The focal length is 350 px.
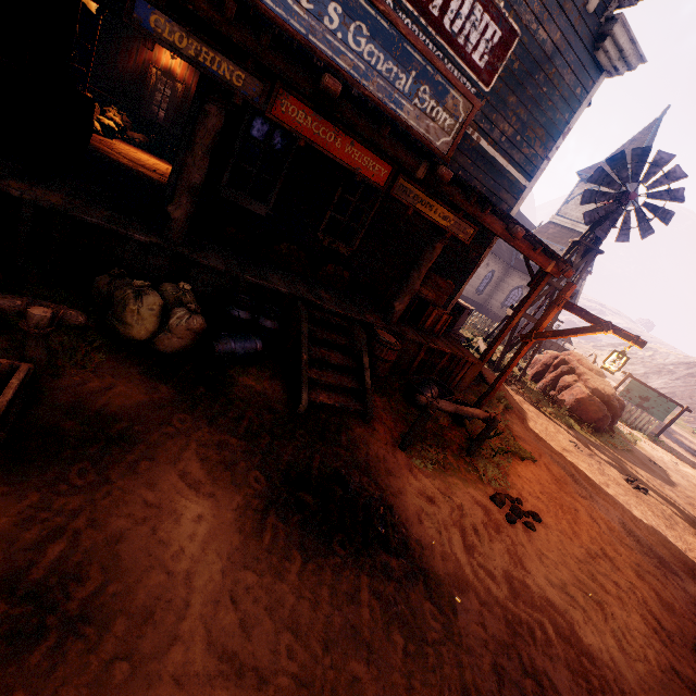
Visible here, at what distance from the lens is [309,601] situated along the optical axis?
2641 mm

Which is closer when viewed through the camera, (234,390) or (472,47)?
(234,390)

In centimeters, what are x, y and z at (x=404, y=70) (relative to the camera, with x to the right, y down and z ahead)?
(72, -358, 448)

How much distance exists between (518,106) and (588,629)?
901 centimetres

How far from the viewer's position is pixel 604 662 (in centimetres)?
358

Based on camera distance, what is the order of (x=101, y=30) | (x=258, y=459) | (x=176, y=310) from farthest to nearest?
(x=101, y=30) → (x=176, y=310) → (x=258, y=459)

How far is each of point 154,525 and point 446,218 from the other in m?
5.74

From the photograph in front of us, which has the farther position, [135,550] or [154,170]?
[154,170]

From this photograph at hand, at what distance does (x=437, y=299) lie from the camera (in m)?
7.88

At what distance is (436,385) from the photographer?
303 inches

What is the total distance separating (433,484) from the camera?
481 centimetres

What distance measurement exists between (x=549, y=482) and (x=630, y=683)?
11.9 feet

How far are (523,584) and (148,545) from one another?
3.97 m

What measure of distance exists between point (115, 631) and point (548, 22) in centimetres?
1056

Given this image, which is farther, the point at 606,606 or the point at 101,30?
the point at 101,30

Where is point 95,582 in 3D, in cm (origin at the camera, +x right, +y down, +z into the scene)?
(-152, 141, 210)

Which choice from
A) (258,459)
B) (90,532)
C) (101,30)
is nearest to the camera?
(90,532)

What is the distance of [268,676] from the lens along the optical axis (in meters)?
2.14

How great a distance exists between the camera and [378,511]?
12.6 ft

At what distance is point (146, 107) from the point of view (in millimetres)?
11133

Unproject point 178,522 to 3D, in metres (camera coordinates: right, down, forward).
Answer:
(-1.30, 1.34, 2.67)

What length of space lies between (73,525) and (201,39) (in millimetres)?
4640

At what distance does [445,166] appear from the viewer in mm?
5047
